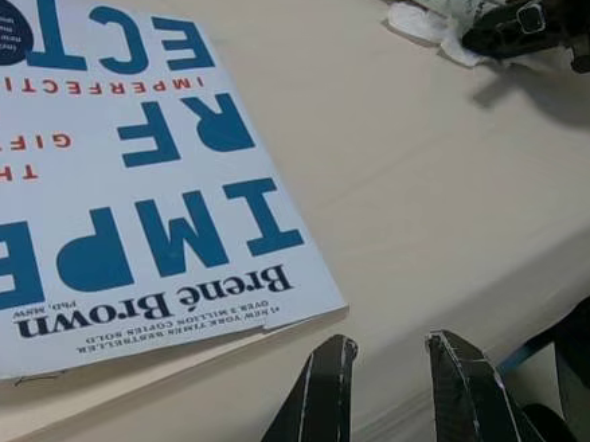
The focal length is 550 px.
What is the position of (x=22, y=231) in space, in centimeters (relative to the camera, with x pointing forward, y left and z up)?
(22.1, 10.4, -0.5)

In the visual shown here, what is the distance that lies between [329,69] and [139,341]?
0.645 ft

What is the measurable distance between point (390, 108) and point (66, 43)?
0.543 feet

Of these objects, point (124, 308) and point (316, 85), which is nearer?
point (124, 308)

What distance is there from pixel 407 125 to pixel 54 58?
17.7cm

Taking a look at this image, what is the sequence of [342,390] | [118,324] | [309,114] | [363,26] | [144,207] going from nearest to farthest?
[342,390]
[118,324]
[144,207]
[309,114]
[363,26]

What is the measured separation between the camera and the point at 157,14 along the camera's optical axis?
1.156ft

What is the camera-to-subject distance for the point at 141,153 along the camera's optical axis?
259 mm

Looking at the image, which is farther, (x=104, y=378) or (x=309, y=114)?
(x=309, y=114)

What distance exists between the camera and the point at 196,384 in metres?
0.215

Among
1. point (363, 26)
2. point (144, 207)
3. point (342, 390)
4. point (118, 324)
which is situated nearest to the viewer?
point (342, 390)

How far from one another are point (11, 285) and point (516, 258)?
0.213m

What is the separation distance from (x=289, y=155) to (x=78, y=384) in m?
0.144

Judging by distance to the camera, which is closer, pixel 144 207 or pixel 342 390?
pixel 342 390

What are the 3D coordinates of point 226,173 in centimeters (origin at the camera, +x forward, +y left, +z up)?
(26.2, 3.1, 2.2)

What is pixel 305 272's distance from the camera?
0.235 meters

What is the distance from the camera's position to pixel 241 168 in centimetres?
26.6

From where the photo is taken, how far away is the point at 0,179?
0.233 metres

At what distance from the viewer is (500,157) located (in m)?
0.285

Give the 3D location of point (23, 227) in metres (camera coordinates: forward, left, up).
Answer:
(0.222, 0.104, -0.003)

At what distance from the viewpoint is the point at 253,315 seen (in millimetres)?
216

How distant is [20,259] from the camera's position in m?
0.212

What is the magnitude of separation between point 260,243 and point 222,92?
0.327 ft
